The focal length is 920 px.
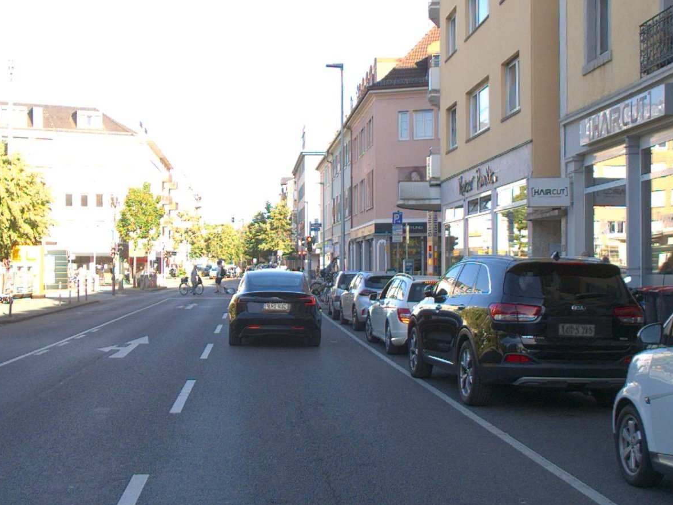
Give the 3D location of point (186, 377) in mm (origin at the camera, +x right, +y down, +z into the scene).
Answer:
(-2121, 1693, 12958)

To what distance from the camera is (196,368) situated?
46.6ft

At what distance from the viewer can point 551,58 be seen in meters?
23.5

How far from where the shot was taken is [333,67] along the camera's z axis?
34.2m

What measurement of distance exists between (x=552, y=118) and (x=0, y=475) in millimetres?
19102

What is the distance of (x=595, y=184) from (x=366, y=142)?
3764 cm

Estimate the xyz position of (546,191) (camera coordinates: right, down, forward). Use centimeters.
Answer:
(457, -127, 2047)

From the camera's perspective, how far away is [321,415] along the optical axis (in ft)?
31.8

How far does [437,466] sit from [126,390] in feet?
18.0

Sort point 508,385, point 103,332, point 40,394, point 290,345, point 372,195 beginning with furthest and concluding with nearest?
point 372,195, point 103,332, point 290,345, point 40,394, point 508,385

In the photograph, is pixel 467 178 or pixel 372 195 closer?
pixel 467 178

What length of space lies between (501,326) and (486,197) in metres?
20.1

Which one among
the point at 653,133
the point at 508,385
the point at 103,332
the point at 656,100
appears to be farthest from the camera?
the point at 103,332

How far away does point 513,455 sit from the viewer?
775 cm

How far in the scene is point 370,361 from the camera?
51.6ft

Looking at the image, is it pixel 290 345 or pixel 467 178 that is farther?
pixel 467 178

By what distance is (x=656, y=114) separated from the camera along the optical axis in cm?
1602

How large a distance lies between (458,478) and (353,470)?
2.58ft

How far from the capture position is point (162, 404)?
10.4m

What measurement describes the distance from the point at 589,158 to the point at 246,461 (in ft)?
48.8

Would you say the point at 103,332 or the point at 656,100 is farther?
the point at 103,332

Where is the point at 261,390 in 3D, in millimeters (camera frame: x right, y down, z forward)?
(-961, 1673, 11654)

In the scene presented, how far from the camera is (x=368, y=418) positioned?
9.61 metres
